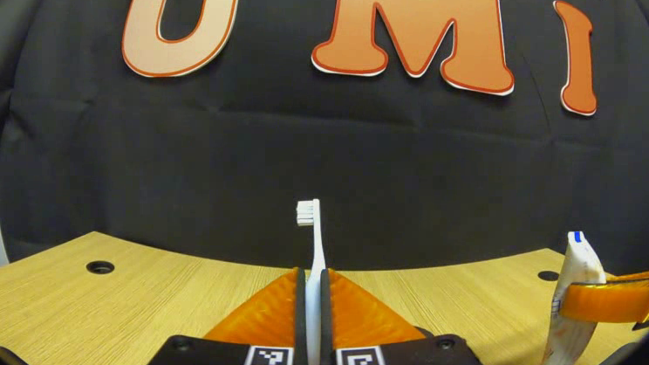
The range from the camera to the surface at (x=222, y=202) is 0.481 metres.
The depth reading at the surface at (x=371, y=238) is 0.510 metres.
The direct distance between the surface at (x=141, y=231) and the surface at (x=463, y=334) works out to 0.630 metres.
